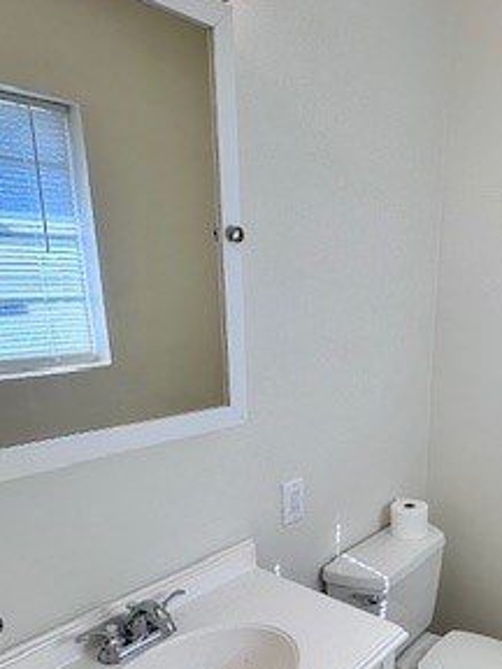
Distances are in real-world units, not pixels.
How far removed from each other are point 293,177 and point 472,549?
52.7 inches

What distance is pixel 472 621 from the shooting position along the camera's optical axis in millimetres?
1920

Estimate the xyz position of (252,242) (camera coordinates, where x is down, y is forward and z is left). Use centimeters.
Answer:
(-18, 141, -2)

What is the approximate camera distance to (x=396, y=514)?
1.79 meters

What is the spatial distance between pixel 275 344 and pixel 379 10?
0.88 metres

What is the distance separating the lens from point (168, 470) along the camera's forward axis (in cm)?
129

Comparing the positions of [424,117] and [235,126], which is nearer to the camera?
[235,126]

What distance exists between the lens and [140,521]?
125 centimetres

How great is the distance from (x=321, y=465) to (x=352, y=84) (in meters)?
0.95

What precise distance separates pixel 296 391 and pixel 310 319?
18cm

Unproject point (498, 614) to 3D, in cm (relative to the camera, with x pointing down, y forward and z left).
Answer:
(97, 185, -86)

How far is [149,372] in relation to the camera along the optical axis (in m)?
1.25

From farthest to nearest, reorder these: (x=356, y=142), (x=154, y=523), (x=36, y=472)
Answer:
(x=356, y=142), (x=154, y=523), (x=36, y=472)

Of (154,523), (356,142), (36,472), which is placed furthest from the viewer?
(356,142)

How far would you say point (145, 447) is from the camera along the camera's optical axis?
1.23 meters

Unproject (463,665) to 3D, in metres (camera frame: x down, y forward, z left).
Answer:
(0.95, 1.52, -0.60)

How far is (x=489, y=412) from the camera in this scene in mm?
1863

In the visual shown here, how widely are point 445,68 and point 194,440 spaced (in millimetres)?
1346

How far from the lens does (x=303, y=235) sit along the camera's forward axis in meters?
1.51

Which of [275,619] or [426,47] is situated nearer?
[275,619]

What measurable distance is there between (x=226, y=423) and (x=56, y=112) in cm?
62

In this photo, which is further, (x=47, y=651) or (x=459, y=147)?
(x=459, y=147)

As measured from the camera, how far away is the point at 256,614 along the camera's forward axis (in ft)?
3.98
